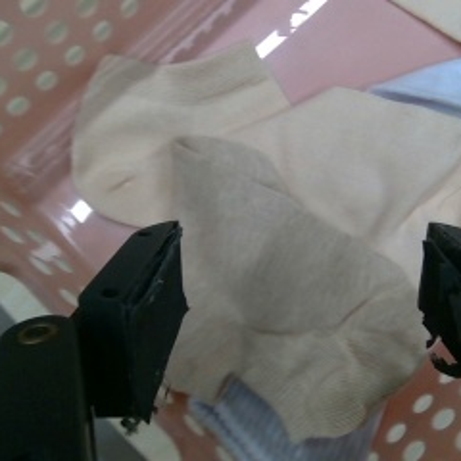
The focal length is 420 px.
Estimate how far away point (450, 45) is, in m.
0.20
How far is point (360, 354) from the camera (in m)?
0.16
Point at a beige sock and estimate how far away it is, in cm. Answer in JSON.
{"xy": [152, 102], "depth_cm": 17.8}
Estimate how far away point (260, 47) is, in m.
0.19
